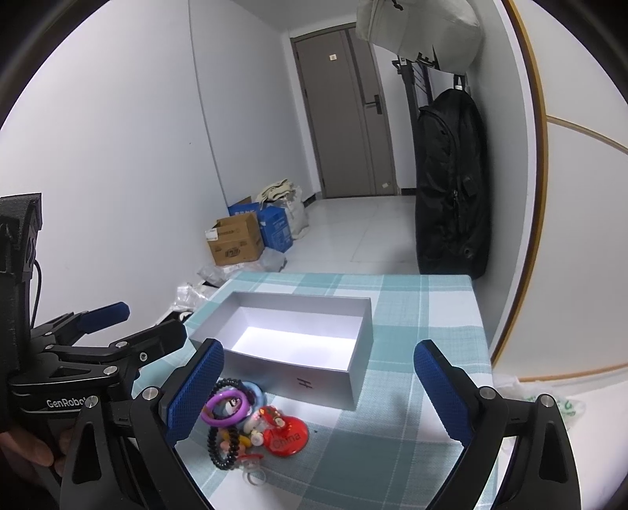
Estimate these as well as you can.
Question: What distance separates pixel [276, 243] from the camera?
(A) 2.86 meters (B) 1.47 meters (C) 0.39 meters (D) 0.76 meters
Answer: B

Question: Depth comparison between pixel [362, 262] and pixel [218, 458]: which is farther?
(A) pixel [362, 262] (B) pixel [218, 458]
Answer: A

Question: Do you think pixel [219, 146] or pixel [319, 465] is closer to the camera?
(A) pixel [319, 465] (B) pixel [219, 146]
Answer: A

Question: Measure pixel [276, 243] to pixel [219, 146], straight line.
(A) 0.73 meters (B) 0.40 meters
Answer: A

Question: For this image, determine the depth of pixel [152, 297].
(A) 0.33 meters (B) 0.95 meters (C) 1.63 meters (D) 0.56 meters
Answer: B

